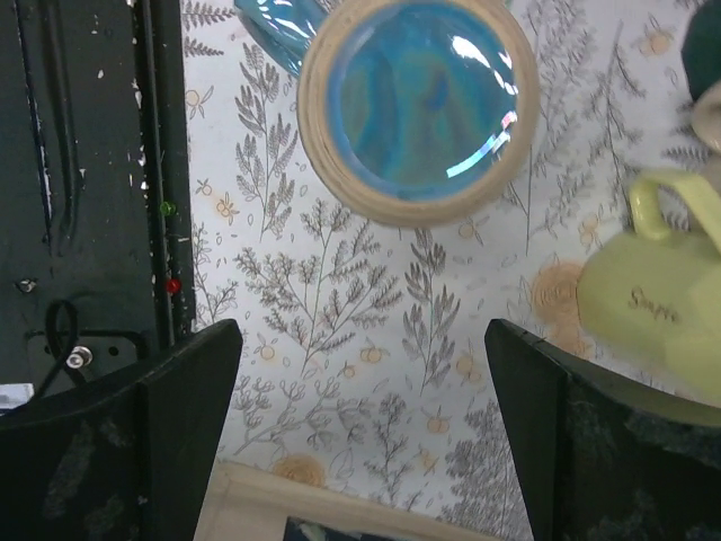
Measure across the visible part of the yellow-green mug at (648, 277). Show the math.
Physical size ~ 10.2 cm
Opposite edges: (648, 170), (648, 363)
Size in the image = 363 - 170 = 193 px
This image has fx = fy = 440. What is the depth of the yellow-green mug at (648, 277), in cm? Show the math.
Depth = focal length * physical size / size in the image = 440 * 10.2 / 193 = 23.3 cm
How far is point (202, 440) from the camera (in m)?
0.12
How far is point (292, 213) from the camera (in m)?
0.27
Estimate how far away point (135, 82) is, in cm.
24.8
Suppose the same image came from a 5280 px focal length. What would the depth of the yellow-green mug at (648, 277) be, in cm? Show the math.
Depth = focal length * physical size / size in the image = 5280 * 10.2 / 193 = 279.0 cm
